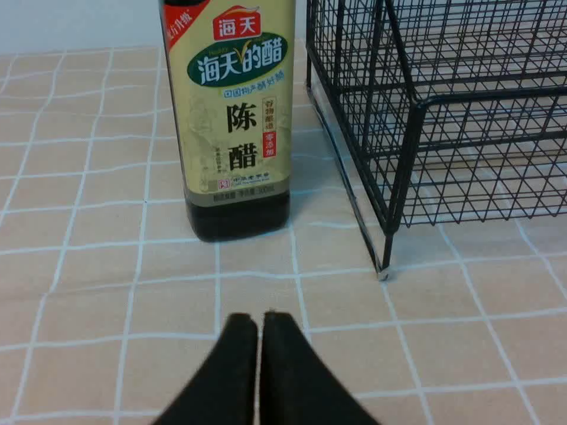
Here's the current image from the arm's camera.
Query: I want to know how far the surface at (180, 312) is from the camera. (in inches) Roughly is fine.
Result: 12 inches.
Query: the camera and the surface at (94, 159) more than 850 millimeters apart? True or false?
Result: False.
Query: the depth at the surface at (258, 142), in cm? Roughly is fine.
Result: 30 centimeters.
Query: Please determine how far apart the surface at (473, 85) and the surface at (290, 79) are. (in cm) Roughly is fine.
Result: 27 centimeters.
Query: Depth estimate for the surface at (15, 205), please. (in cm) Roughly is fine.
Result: 36 centimeters.
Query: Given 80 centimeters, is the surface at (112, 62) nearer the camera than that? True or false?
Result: True.
